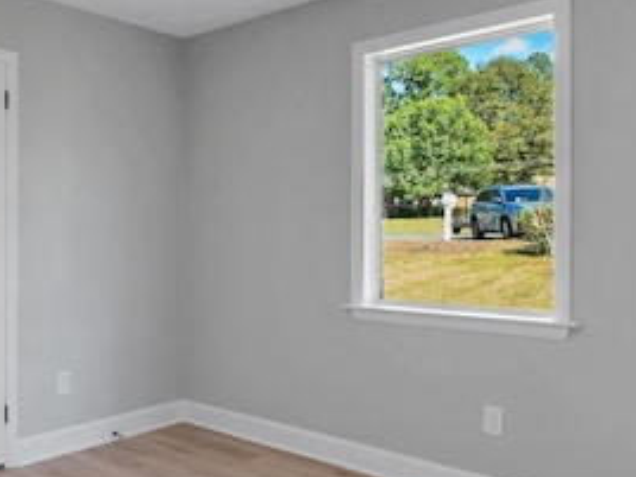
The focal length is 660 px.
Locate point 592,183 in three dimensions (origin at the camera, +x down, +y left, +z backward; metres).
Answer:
(-0.22, -1.10, -3.18)

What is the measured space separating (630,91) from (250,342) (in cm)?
235

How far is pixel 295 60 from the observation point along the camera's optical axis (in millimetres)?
4023

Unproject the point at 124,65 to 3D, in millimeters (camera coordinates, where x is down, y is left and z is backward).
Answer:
(-1112, 1249, -4082)

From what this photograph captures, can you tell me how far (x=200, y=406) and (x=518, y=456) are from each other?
1.99 metres

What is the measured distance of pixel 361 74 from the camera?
377cm

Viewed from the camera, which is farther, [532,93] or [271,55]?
[271,55]

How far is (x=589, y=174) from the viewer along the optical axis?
318 cm

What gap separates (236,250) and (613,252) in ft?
6.76

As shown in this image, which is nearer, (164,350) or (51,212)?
(51,212)

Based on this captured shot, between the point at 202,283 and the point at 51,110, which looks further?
the point at 202,283

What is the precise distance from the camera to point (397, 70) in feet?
12.4

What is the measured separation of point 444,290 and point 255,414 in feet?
4.62

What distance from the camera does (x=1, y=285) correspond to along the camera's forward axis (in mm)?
3301

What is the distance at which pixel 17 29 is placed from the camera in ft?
11.2

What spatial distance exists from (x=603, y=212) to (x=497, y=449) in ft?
3.83

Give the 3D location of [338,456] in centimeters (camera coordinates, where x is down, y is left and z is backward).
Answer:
(122, -8, -378)

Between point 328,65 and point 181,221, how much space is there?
1.45m

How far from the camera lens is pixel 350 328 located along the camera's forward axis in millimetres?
3807

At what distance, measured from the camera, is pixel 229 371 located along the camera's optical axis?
427 centimetres

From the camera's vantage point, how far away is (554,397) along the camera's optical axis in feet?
10.6
